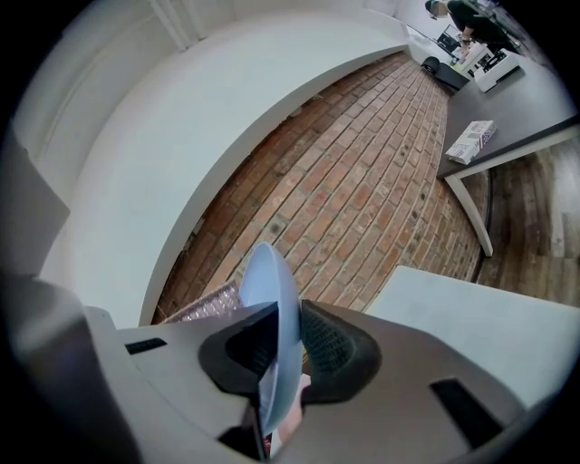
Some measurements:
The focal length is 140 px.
[request] In the actual world, point (287,171) is how far from point (384,177)?
[reply] Roughly 38.2 cm.
[request] Determine whether point (295,112) or point (390,305) is closer to the camera.
[reply] Point (390,305).
[request] How far is point (209,190) from me, looking through this camera?
[reply] Roughly 37.8 cm.
[request] How far away does point (303,209) sit from the point where this was shot?
[reply] Roughly 46.0 cm.
